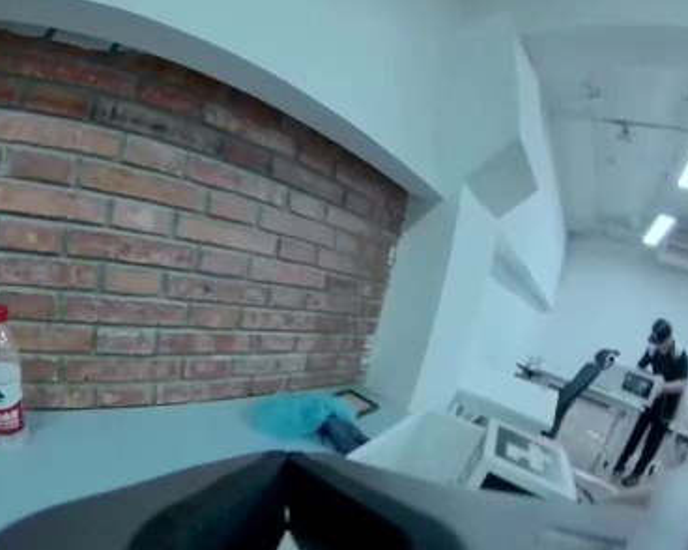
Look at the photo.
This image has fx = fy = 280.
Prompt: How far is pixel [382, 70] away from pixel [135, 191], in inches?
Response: around 24.2 inches

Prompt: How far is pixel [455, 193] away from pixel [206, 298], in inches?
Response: around 31.0 inches

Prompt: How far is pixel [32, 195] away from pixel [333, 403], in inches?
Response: around 28.9 inches

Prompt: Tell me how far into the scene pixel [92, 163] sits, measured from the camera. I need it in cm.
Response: around 34.5 centimeters

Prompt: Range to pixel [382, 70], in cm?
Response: around 63.1 centimeters

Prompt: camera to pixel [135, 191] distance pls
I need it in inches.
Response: around 16.0 inches

